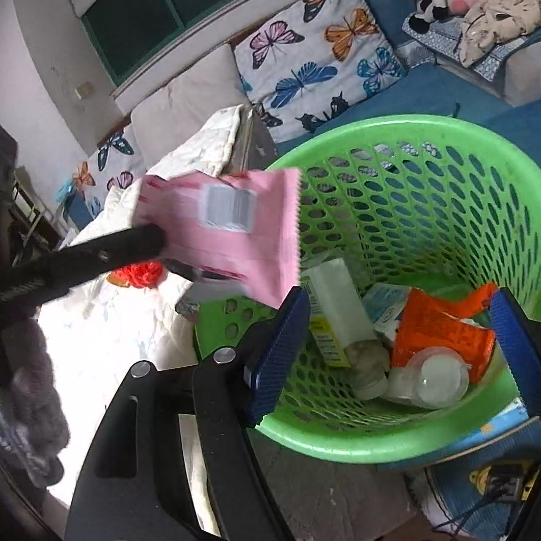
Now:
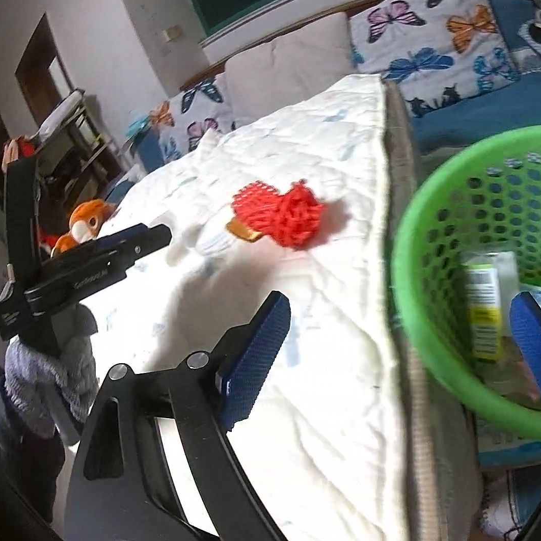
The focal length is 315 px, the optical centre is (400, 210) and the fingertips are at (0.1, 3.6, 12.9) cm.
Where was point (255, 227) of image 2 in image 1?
[120, 276]
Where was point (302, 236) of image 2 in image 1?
[144, 277]
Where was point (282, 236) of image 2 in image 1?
[132, 279]
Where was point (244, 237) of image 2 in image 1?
[121, 285]
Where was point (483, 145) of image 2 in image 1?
[298, 151]
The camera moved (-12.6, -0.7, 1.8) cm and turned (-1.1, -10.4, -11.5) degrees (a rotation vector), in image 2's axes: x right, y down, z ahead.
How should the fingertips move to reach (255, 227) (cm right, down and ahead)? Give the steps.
Same point in image 1: (120, 276)
Lens distortion: too large to triangulate
Depth by eye ≈ 25.4 cm
Right of the camera ≈ -12.6 cm
Down from the camera ≈ 1.5 cm
Offset = (right, down, depth) - fingertips = (-12.6, 1.5, 25.4) - (0.1, 3.6, 12.9) = (-12.7, -2.1, 12.5) cm
If I closed now, would that point be between the fingertips? no
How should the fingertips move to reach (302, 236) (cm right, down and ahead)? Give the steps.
Same point in image 1: (144, 277)
Lens distortion: too large to triangulate
Depth by eye ≈ 24.2 cm
Right of the camera ≈ -7.8 cm
Down from the camera ≈ 2.1 cm
Offset = (right, down, depth) - fingertips = (-7.8, 2.1, 24.2) - (0.1, 3.6, 12.9) = (-7.9, -1.5, 11.3) cm
If I closed now, would that point be between the fingertips? no
